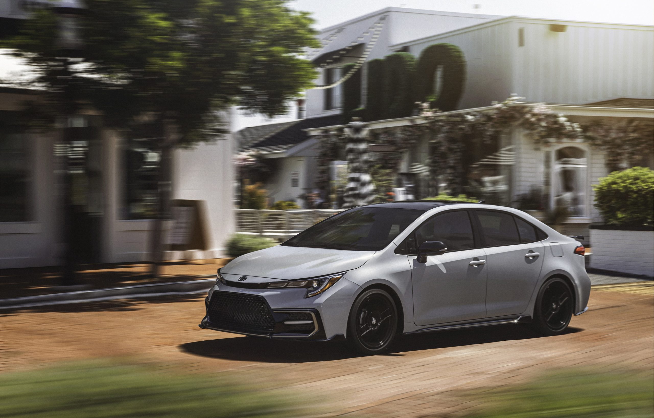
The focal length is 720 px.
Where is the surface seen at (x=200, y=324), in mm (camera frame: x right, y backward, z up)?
(-1241, -7043, -1137)

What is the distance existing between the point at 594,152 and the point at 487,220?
1323 cm

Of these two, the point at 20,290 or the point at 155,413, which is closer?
the point at 155,413

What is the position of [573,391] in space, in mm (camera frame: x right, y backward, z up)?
(1122, -3264, -830)

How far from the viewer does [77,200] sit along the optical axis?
1364 cm

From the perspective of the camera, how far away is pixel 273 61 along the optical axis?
11227mm

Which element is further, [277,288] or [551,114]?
[551,114]

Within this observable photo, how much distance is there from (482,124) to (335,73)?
10352 millimetres

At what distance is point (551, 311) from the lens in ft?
27.3

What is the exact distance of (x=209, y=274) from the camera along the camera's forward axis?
40.4ft

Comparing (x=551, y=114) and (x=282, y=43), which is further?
(x=551, y=114)

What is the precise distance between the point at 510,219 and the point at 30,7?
804cm

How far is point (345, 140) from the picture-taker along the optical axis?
2486cm

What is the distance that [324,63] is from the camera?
29.1 metres

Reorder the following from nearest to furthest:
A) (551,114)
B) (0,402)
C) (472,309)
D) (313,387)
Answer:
1. (0,402)
2. (313,387)
3. (472,309)
4. (551,114)

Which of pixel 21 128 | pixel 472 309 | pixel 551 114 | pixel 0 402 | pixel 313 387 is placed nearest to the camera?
pixel 0 402

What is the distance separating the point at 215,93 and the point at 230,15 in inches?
46.8

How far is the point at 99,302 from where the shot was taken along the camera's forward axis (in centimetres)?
1007

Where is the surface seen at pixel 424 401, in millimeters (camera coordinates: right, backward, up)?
(727, -5359, -1435)

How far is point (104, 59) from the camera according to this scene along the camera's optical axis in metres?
10.0

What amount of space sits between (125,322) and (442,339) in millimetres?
3743

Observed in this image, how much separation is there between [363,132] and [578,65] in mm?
7188

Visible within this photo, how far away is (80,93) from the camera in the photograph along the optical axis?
1021cm
